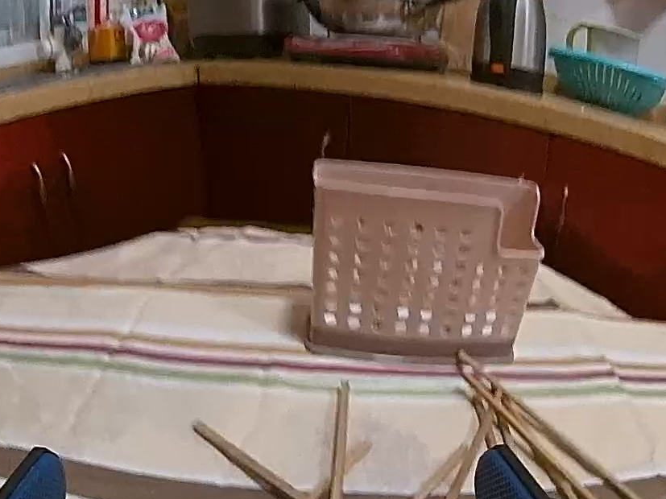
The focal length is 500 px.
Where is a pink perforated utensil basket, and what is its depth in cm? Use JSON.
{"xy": [425, 261], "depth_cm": 35.7}
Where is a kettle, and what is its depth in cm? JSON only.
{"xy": [510, 43], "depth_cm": 73.2}
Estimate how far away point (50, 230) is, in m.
0.82
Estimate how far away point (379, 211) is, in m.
0.34
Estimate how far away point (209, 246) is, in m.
0.63
